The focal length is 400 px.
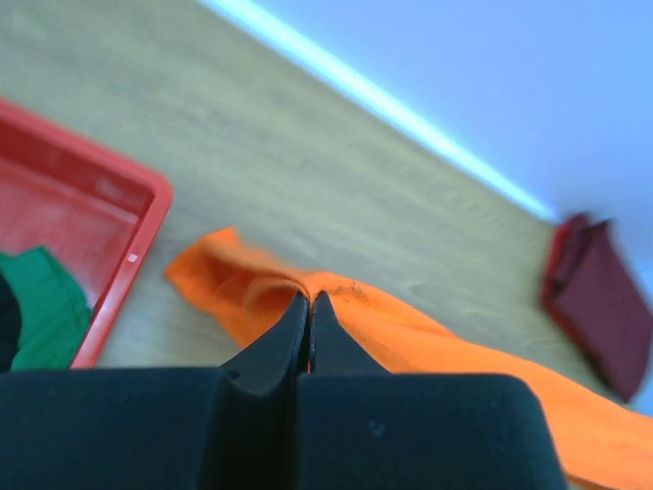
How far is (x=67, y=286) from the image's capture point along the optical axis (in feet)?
1.105

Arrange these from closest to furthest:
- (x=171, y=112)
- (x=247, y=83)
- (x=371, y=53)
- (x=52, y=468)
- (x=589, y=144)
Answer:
(x=52, y=468), (x=171, y=112), (x=247, y=83), (x=371, y=53), (x=589, y=144)

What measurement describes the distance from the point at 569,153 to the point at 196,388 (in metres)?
0.705

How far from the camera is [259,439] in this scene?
52mm

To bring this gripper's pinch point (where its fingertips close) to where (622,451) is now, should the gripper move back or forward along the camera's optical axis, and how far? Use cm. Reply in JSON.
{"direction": "forward", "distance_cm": 13.2}

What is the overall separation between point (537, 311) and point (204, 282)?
53.8 centimetres

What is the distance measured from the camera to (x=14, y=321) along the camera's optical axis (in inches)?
12.31

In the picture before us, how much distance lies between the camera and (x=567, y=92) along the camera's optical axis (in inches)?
20.19

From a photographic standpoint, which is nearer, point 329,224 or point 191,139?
point 191,139

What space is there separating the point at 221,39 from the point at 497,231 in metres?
0.498

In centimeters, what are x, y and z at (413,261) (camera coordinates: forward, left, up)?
(54.9, -11.6, -1.6)

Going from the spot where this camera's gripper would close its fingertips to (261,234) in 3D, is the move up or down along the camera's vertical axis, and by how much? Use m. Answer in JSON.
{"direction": "up", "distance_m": 0.036}

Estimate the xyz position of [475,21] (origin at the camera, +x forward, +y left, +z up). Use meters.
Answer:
(0.463, -0.172, 0.267)

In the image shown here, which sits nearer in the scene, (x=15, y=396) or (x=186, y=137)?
(x=15, y=396)

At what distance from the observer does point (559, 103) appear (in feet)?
1.743

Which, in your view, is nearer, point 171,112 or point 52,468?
point 52,468

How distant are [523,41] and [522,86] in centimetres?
6.6

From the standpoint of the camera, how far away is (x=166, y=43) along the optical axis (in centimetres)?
45.0

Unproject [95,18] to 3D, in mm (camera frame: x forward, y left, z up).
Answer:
(417, 247, 244)

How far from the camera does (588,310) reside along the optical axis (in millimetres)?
642

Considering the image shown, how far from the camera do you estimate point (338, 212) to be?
0.507 m

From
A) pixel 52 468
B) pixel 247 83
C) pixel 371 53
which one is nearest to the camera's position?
pixel 52 468

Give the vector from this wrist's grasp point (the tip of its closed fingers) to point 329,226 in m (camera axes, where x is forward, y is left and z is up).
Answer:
(0.346, -0.006, 0.048)

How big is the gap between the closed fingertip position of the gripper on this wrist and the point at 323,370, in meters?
0.072

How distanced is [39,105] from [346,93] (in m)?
0.367

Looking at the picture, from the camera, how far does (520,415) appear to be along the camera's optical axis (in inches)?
1.21

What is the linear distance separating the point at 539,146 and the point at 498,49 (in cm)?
18.9
